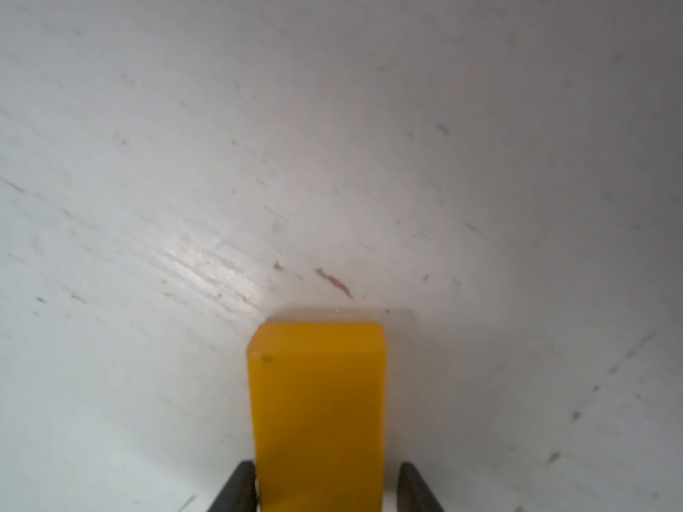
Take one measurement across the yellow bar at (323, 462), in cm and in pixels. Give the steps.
True span ≈ 2.7 cm
Edges: (256, 462), (383, 462)
Span in the image = 383 - 256 = 127 px
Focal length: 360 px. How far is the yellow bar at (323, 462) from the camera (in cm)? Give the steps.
Distance = focal length × true span / span in the image = 360 × 2.7 / 127 = 7.7 cm
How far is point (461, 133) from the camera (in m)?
0.074
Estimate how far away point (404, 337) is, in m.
0.087
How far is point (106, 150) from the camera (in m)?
0.079
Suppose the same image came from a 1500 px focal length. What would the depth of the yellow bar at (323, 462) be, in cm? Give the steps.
Distance = focal length × true span / span in the image = 1500 × 2.7 / 127 = 31.9 cm
